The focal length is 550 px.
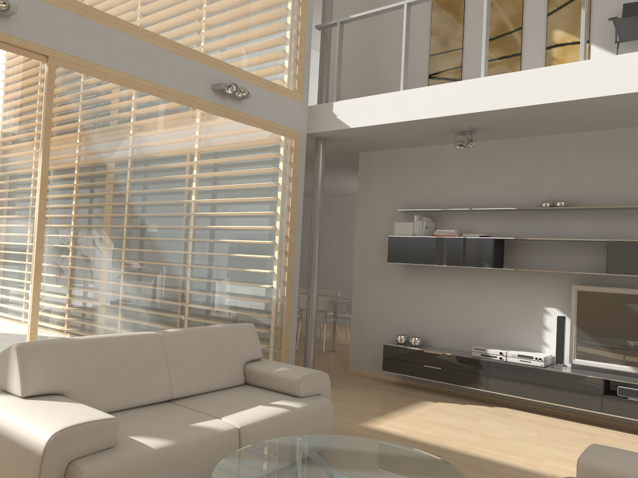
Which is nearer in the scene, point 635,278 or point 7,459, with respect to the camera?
point 7,459

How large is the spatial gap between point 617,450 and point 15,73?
13.3 feet

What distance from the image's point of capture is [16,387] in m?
2.83

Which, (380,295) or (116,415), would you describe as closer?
(116,415)

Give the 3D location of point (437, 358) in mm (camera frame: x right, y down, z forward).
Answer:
(1224, 1243, 5728)

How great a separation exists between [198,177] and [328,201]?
7198mm

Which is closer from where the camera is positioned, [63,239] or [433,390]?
[63,239]

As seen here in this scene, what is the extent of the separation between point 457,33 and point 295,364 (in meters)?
4.39

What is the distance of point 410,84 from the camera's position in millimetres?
6460

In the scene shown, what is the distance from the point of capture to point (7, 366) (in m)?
2.90

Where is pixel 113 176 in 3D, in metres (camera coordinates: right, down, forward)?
(-1.54, -0.47, 4.15)

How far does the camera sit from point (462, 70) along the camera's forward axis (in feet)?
19.9

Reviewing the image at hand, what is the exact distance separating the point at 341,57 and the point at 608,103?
268 centimetres

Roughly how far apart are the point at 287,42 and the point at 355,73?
1498mm

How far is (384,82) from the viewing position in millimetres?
6675

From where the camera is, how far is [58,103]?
381 cm

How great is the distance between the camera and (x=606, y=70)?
13.7 feet

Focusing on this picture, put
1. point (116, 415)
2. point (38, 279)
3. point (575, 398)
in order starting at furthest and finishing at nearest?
1. point (575, 398)
2. point (38, 279)
3. point (116, 415)

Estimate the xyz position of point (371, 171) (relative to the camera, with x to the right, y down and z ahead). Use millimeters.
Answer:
(633, -822, 6721)

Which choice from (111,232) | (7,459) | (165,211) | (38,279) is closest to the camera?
(7,459)

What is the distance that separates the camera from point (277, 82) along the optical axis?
5566 mm

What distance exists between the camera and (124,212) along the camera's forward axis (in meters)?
4.23

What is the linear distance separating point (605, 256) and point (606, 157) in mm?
921
